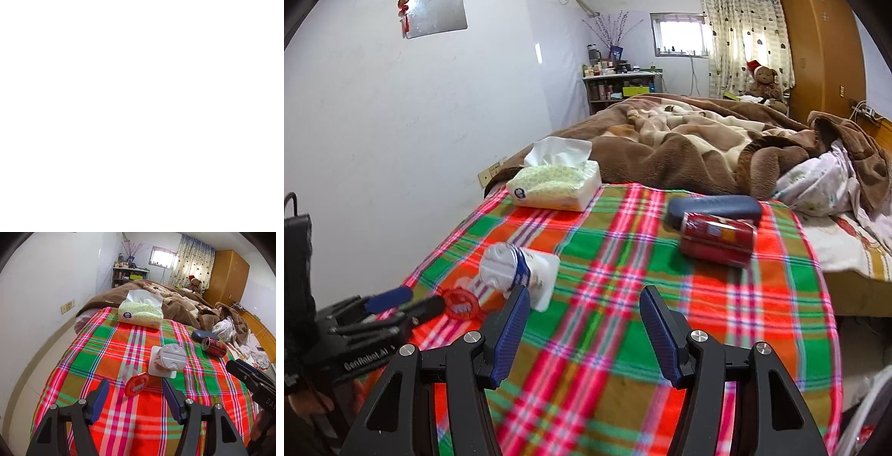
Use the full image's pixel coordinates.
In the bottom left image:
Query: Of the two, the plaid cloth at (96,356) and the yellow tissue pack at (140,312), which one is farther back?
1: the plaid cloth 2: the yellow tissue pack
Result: 2
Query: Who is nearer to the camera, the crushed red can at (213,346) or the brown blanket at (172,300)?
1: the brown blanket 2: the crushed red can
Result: 2
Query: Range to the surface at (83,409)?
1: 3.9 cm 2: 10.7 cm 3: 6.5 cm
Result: 3
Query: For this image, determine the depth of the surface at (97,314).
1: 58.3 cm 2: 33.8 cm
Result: 2
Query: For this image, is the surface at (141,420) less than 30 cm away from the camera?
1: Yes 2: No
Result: 1
